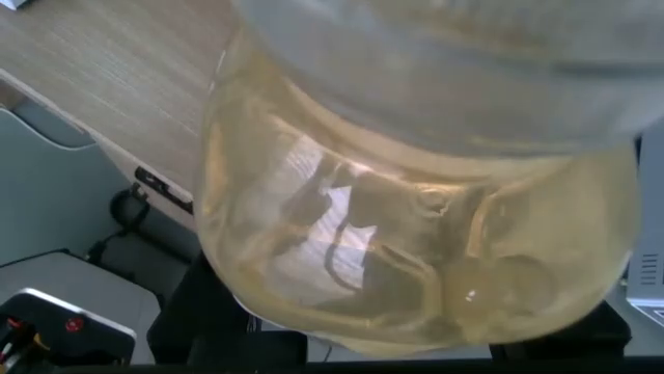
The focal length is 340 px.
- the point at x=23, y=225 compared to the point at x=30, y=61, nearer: The point at x=30, y=61
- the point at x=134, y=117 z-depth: 398 mm
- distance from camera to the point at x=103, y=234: 988 mm
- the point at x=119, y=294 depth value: 948 mm
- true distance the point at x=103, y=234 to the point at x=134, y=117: 764 mm
